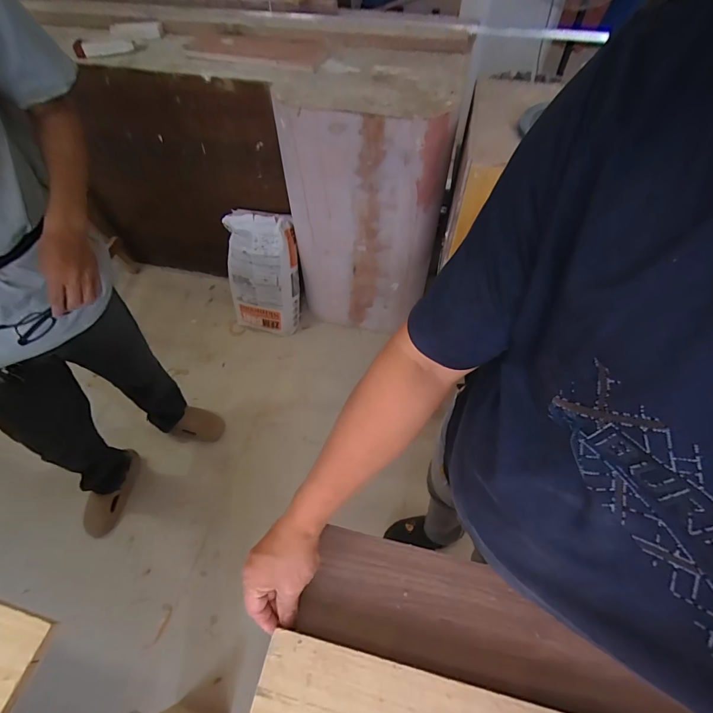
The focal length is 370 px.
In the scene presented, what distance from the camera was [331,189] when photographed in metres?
1.106

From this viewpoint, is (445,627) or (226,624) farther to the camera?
(226,624)

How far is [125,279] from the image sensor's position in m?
1.883

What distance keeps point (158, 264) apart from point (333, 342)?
3.624 ft

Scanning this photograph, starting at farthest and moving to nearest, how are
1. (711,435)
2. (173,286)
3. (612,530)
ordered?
(173,286), (612,530), (711,435)

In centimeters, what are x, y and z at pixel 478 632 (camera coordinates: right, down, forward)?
(13.3, 30.2, 40.6)

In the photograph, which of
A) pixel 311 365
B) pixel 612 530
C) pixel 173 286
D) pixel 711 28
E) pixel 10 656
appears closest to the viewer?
pixel 711 28

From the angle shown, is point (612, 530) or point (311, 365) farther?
point (311, 365)

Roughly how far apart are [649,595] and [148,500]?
4.538 ft

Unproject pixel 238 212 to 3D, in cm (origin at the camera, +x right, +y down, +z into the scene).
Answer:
(-44.8, -55.0, 141.3)

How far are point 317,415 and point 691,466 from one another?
46.13 inches

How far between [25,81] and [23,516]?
5.051 feet

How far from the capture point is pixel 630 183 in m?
0.170

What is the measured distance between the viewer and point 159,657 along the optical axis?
100.2cm

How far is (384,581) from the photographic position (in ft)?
1.420

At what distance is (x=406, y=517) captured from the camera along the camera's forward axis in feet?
3.914

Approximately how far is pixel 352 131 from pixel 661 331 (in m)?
1.003

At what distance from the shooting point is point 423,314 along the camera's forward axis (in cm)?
33.2

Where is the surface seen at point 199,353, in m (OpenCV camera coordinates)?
(-0.652, -0.011, 1.538)

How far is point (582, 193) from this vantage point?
0.183 metres

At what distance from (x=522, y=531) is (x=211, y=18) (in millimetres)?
2205

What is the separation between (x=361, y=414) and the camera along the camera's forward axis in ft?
1.231
